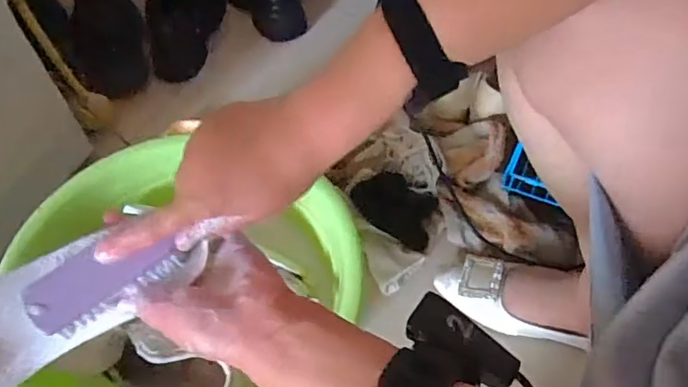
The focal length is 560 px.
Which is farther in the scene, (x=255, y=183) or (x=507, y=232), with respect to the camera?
(x=507, y=232)

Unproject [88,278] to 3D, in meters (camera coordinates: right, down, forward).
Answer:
(-0.165, 0.055, 0.361)

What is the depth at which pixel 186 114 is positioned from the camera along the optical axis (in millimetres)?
878

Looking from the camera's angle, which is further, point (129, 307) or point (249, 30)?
point (249, 30)

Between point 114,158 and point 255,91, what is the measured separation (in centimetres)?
35.2

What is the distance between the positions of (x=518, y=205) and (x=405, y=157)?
0.519ft

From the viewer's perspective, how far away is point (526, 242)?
2.249ft

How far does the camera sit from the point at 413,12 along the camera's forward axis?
0.311m

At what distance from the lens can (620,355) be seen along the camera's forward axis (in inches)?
12.94

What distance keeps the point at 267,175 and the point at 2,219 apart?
0.463 meters

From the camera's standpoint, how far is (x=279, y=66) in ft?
3.126

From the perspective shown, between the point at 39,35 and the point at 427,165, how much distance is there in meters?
0.536

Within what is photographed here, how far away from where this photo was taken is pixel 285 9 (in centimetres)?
93.0

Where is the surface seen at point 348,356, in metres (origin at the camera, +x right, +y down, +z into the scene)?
(0.003, 0.092, 0.318)

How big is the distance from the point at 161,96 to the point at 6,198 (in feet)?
1.032

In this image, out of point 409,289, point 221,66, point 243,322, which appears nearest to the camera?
point 243,322

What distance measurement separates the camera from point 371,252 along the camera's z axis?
2.275 feet

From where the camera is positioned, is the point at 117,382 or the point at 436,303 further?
the point at 117,382

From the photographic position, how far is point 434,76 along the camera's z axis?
336 millimetres

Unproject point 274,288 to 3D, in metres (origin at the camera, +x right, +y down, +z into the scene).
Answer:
(-0.044, 0.061, 0.354)

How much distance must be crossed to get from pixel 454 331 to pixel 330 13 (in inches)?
30.25

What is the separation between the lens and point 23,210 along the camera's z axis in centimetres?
67.3

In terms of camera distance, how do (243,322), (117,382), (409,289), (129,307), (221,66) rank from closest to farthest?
(243,322), (129,307), (117,382), (409,289), (221,66)
